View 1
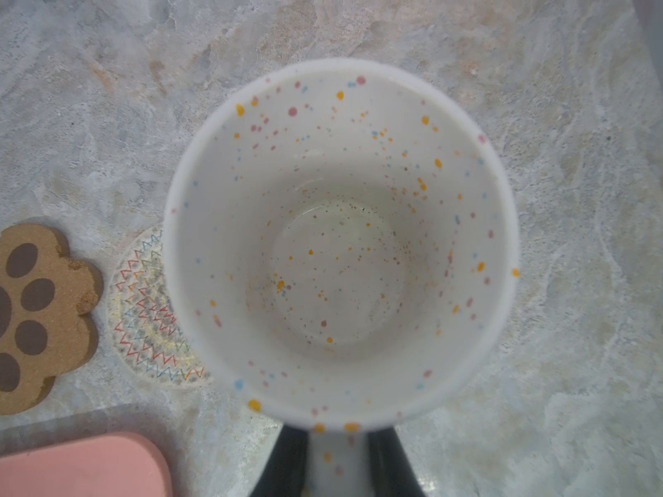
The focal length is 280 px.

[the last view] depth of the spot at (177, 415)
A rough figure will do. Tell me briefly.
19 cm or so.
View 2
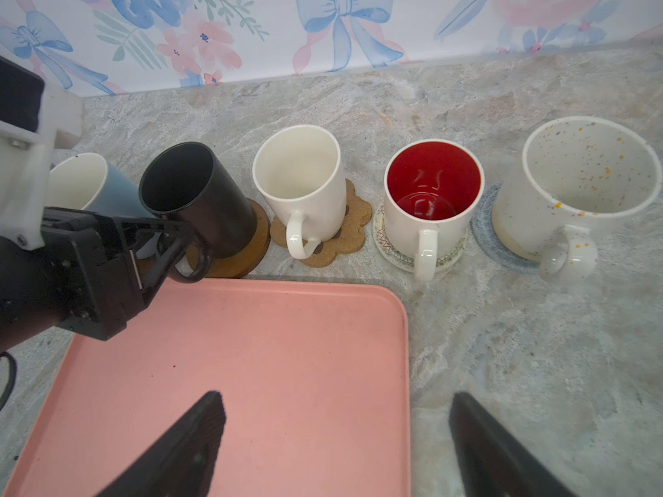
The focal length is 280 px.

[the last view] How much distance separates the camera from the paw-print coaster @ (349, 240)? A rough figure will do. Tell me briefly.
Maybe 32 cm.
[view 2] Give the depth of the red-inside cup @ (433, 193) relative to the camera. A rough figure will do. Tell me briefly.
Depth: 29 cm.
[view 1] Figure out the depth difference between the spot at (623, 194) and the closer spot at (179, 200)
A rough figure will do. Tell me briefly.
Looks like 12 cm.
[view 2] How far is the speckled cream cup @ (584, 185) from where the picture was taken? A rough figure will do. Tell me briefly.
Estimated at 26 cm.
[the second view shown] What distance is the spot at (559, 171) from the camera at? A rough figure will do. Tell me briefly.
Roughly 27 cm.
